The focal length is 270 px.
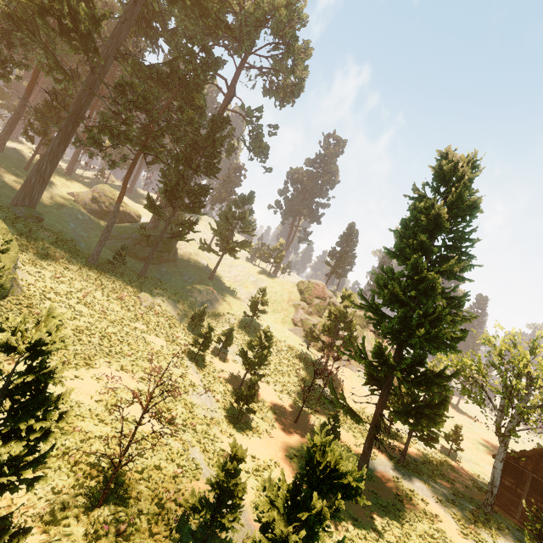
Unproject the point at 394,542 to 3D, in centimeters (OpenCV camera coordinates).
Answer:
(657, 1453, 1455)

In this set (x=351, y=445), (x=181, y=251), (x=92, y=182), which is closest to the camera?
(x=351, y=445)

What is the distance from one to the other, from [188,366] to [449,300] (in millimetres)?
20122

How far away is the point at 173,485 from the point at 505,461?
88.1ft

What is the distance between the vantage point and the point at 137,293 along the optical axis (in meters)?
30.7

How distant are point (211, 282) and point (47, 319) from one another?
4039 centimetres

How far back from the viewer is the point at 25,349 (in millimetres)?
5441

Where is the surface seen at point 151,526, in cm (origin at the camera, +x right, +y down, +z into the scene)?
(-408, 866, 923)

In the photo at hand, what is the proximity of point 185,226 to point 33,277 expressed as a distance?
720 inches

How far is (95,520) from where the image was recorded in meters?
8.38

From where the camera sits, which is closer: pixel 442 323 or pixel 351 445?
pixel 442 323

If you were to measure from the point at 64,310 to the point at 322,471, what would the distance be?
21.3m

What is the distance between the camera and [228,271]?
56.8 m

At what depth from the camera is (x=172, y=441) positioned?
46.9ft

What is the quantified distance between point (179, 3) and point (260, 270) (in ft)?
147

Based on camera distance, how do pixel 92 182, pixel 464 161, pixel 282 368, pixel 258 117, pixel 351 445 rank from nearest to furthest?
pixel 464 161 < pixel 351 445 < pixel 282 368 < pixel 258 117 < pixel 92 182

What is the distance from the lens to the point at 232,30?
113 ft

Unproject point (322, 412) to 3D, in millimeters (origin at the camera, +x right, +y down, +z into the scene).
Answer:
(5181, 14260, 27406)

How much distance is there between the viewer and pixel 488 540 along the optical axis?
16781 millimetres

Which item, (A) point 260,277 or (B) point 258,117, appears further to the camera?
(A) point 260,277

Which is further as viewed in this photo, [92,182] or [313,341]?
[92,182]

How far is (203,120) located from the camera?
1409 inches

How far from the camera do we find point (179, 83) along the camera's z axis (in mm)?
32969
